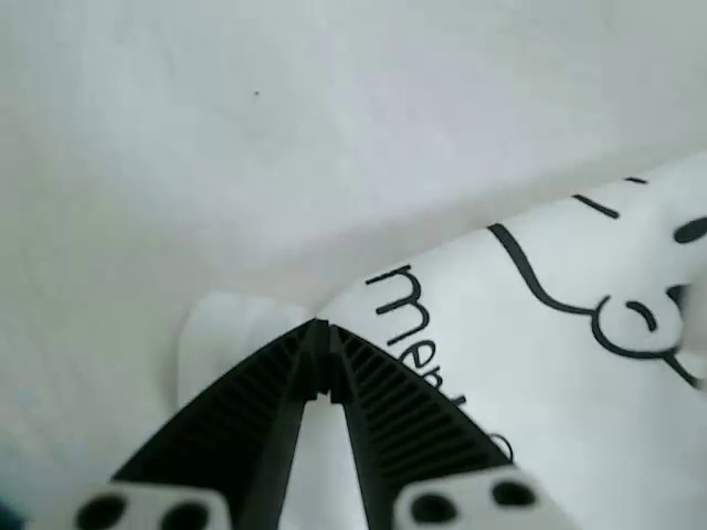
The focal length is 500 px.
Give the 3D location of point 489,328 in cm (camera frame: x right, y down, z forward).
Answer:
(4.2, 1.9, 15.2)

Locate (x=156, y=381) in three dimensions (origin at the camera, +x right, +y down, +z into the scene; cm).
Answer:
(-6.4, 3.8, 16.3)

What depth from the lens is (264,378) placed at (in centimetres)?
10.7

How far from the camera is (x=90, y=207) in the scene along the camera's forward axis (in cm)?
15.4

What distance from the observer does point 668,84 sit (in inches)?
5.42

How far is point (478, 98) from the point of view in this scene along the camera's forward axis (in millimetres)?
142

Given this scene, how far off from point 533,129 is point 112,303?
0.138m

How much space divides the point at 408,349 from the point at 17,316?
126 millimetres

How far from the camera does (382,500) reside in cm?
7.9

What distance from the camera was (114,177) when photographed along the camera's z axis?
15.2 centimetres

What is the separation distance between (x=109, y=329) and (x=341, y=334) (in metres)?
0.083

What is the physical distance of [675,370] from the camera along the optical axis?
152mm

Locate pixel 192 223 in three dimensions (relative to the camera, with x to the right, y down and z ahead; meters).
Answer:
(-0.049, -0.013, 0.153)

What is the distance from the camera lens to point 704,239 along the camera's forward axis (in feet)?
0.470

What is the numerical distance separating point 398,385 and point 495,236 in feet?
0.210

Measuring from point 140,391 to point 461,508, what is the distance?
0.126 m

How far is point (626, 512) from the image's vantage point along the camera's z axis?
163mm

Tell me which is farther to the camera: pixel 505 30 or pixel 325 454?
pixel 325 454

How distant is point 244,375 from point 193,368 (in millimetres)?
62
